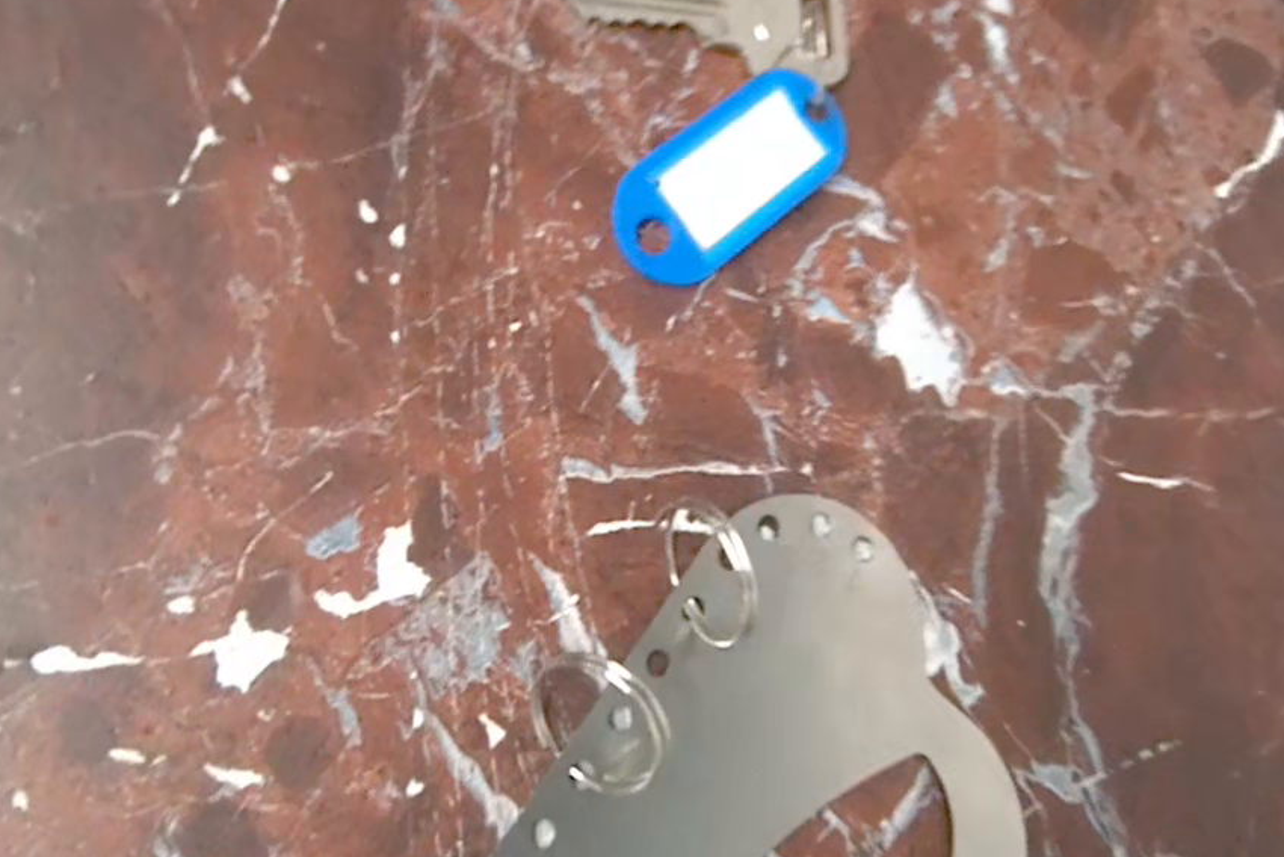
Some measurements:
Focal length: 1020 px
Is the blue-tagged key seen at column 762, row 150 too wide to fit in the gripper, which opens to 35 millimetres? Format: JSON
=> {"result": false}
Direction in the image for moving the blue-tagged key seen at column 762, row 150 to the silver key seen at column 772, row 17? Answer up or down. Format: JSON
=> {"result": "up"}
